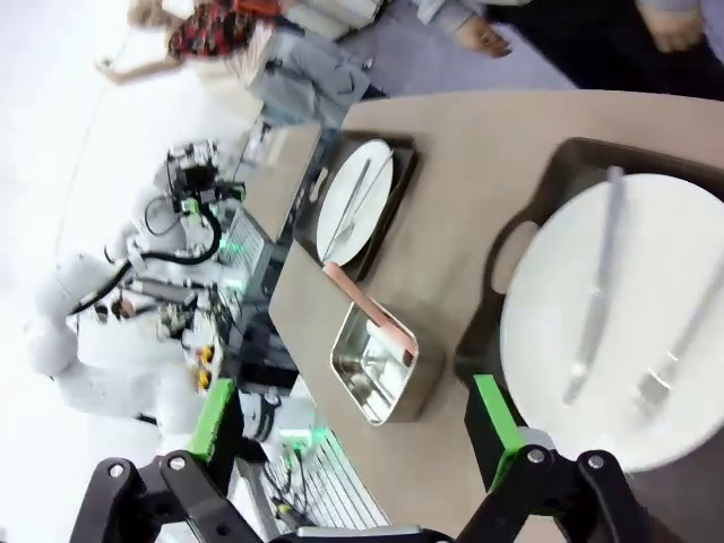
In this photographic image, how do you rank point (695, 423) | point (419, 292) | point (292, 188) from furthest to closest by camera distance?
point (292, 188)
point (419, 292)
point (695, 423)

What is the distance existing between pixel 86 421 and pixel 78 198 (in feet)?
6.744

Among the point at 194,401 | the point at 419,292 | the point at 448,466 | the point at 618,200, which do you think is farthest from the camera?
the point at 194,401

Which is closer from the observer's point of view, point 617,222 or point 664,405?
point 664,405

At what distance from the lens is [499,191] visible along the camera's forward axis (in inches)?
19.24

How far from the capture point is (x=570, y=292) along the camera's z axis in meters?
0.348

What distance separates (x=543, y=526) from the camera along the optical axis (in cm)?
30.8

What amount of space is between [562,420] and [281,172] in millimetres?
1880

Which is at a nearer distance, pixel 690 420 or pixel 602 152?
pixel 690 420

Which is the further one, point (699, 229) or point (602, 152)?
point (602, 152)

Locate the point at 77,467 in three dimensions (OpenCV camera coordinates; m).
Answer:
(-2.236, 1.475, 2.410)

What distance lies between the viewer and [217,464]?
0.116m

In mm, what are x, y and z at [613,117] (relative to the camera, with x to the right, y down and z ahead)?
(271, -175, 362)

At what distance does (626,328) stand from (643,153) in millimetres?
157

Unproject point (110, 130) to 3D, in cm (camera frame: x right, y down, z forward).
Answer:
(-232.2, -136.3, 309.6)

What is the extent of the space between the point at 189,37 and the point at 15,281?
371.1cm

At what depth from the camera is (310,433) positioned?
0.968m

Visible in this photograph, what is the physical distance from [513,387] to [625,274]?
150 mm

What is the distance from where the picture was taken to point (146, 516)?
0.092 m

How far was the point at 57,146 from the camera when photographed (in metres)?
2.915

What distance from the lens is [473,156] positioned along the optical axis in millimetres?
550

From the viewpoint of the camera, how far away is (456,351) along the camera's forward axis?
439 mm

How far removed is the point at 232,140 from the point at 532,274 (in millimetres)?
3796
